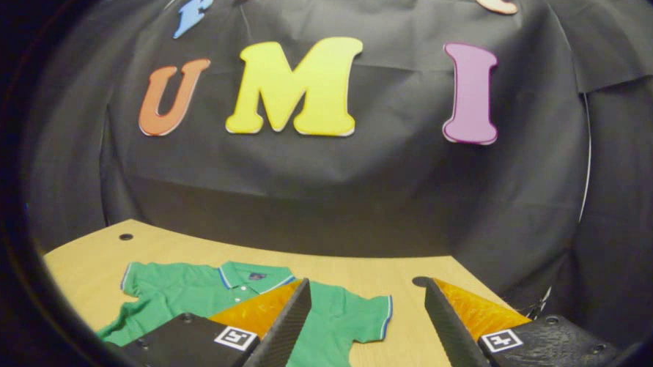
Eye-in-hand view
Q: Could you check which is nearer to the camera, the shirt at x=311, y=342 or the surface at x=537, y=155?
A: the shirt at x=311, y=342
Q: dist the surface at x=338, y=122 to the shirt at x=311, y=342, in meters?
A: around 0.513 meters
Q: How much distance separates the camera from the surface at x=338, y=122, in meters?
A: around 0.544 meters
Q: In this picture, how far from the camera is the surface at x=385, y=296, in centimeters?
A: around 40.9 centimeters
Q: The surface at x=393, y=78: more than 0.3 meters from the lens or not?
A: yes
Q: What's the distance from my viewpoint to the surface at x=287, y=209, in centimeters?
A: around 58.7 centimeters
